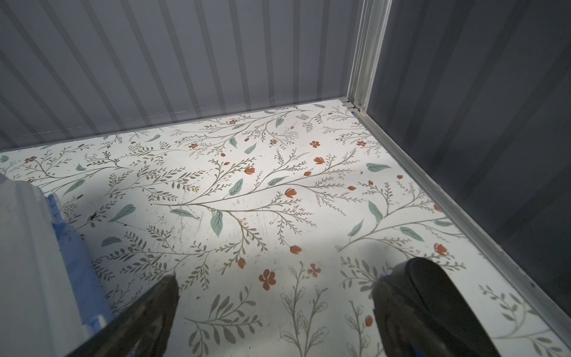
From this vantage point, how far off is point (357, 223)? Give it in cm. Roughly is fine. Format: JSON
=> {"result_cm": 23}
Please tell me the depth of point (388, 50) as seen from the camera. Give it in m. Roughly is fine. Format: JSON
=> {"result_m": 0.37}
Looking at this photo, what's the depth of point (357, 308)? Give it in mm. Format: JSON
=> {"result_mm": 170}
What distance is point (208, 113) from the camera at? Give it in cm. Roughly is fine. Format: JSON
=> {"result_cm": 46}
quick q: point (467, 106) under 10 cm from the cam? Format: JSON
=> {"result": false}
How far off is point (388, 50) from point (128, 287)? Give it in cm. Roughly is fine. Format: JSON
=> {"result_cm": 51}
